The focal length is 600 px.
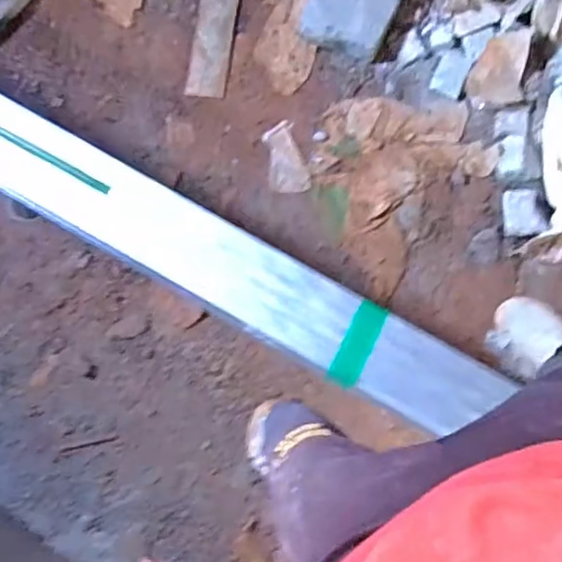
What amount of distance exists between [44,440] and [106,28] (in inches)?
38.05

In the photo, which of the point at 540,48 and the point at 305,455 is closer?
the point at 305,455

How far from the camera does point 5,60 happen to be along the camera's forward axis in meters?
1.455

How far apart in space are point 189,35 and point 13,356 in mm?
855

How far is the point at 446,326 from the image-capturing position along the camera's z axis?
4.487 feet

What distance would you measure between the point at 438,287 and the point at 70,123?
97.8 centimetres

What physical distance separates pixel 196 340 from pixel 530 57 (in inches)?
39.67

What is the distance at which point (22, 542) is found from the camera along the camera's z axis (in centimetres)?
135.6

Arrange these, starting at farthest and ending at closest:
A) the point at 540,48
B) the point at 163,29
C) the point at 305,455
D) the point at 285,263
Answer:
1. the point at 163,29
2. the point at 540,48
3. the point at 285,263
4. the point at 305,455

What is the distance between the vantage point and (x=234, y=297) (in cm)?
124.3

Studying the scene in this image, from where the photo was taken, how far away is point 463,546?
428 mm

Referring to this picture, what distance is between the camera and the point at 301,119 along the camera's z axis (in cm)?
142.0

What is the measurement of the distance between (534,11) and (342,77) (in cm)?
46.7

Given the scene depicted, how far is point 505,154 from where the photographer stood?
1317mm

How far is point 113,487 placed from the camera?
1396 millimetres

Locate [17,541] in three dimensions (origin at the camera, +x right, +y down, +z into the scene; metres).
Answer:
(-0.534, 0.523, 1.346)

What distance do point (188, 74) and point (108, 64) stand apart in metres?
0.199

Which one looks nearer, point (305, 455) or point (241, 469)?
point (305, 455)

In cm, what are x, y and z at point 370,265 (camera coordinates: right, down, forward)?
(21.1, -4.2, 136.9)

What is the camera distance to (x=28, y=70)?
145.7 centimetres

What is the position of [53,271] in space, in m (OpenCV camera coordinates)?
(-0.515, -0.032, 1.424)

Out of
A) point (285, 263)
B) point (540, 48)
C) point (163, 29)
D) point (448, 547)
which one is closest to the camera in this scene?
point (448, 547)

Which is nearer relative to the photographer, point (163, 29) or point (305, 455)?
point (305, 455)
